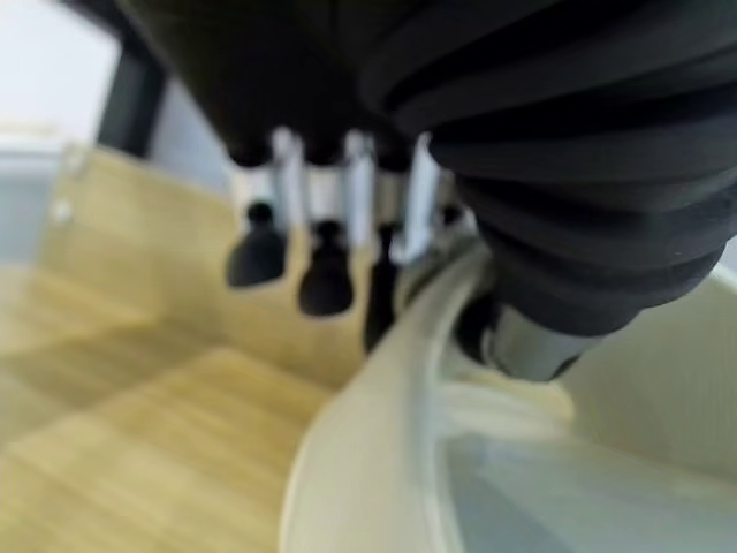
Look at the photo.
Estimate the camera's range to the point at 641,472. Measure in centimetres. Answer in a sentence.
Relative to the camera, the point at 641,472 sits at a depth of 17.4 cm.
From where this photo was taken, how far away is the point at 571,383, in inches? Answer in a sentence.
Along the camera's viewing axis, the point at 571,383 is 7.1 in out.
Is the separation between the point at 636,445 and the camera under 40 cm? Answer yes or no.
Yes.
